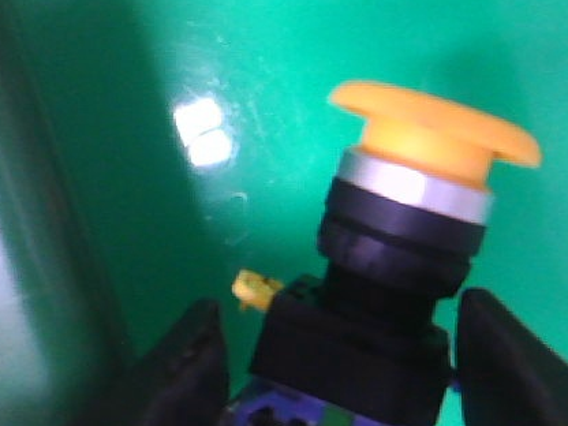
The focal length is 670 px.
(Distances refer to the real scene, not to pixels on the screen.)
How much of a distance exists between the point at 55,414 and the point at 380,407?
0.055 m

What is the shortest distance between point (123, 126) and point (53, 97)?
0.018 m

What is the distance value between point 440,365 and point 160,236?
95 millimetres

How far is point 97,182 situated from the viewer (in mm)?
179

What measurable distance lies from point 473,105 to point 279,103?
5.2cm

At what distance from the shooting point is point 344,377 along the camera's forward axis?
0.107m

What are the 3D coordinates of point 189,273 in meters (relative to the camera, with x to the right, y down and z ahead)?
(-0.025, 0.016, 0.183)

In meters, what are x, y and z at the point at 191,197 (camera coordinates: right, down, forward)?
(-0.024, -0.004, 0.180)

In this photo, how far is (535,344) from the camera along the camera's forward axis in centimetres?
9.2

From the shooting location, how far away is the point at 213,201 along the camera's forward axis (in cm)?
18.0

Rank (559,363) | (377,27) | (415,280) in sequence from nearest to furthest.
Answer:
1. (559,363)
2. (415,280)
3. (377,27)

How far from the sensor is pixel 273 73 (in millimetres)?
175

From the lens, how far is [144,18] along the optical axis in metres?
0.172

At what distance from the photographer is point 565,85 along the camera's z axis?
0.576 feet

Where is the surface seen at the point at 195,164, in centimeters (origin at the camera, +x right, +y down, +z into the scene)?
(-2.3, -1.3, 17.9)

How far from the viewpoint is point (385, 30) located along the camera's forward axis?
0.567 ft

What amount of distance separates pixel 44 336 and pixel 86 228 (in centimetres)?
2.1

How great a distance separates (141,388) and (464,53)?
0.126 m

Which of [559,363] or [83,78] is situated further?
[83,78]

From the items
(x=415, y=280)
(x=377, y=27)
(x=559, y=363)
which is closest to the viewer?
(x=559, y=363)

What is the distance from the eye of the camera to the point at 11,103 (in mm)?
116

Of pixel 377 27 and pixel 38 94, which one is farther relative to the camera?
pixel 377 27

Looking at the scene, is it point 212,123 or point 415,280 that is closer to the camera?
point 415,280
